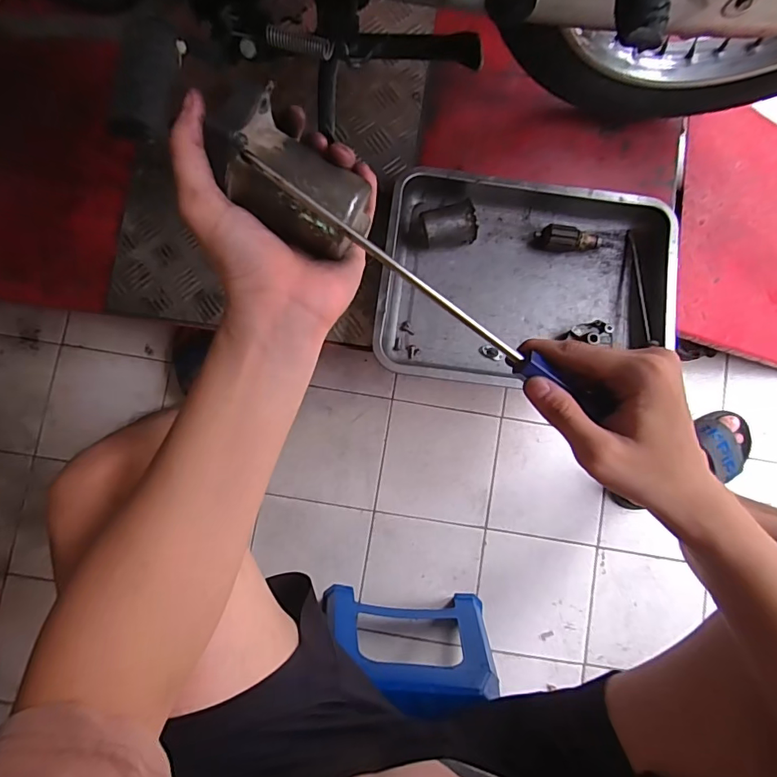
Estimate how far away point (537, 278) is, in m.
0.589
